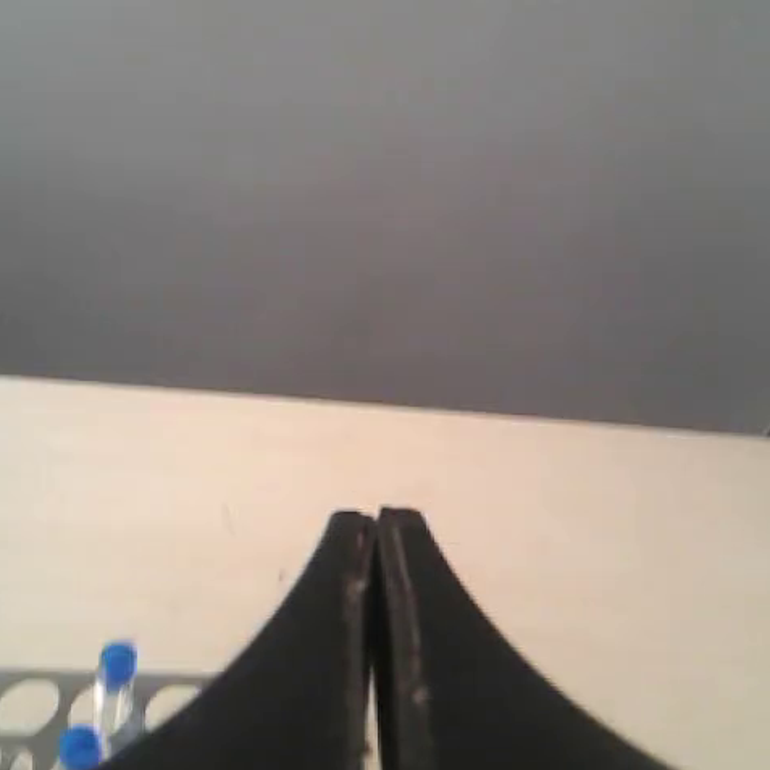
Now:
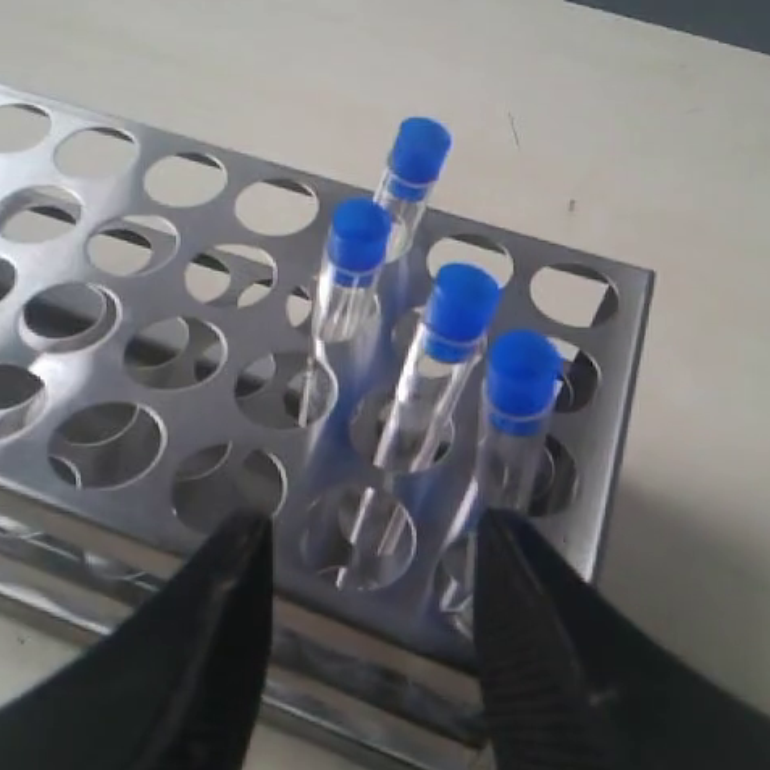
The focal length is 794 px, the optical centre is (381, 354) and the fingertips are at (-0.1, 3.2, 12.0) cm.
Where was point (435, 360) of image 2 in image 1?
out of view
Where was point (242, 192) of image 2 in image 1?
[0, 699]
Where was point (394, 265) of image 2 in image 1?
[121, 731]
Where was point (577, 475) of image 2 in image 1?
out of view
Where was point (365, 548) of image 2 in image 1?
out of view
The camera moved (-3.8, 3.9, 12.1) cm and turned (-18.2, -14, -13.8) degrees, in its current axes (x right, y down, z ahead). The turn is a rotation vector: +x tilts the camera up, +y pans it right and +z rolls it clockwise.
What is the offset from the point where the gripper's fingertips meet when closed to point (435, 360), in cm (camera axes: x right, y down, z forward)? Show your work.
In image 1: out of view, so can't triangulate
Estimated depth: about 14.2 cm
Right of the camera = (x - centre x) * depth / focal length = (435 - 381) * 14.2 / 794 = 1.0 cm
Down from the camera = (y - centre y) * depth / focal length = (360 - 354) * 14.2 / 794 = 0.1 cm
From the fingertips = (right, down, depth) - fingertips = (1.0, 0.1, 14.2) - (-0.1, 3.2, 12.0) = (1.1, -3.1, 2.2) cm
Between the fingers? no
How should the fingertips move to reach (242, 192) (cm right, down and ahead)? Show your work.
In image 1: (0, 699)
Lens distortion: small
With the camera's turn undone = (0, 699) rotated by (18.2, 14, 13.8) degrees = (201, 350)
Shift in y = 350 - 192 = 158 px
Pixels from centre = 350 - 354 = -4 px
Depth = (focal length * move down - pixels from centre * move ahead) / shift = (794 * 3.9 - (-4) * 12.1) / 158 = (3096.6 - (-48.4)) / 158 = 3145 / 158 = 19.9 cm
Right of the camera = (x - centre x) * depth / focal length = (242 - 381) * 19.9 / 794 = -3.5 cm
Down from the camera = (y - centre y) * depth / focal length = (192 - 354) * 19.9 / 794 = -4.1 cm
From the fingertips = (right, down, depth) - fingertips = (-3.5, -4.1, 19.9) - (-0.1, 3.2, 12.0) = (-3.4, -7.3, 7.9) cm
Between the fingers? no
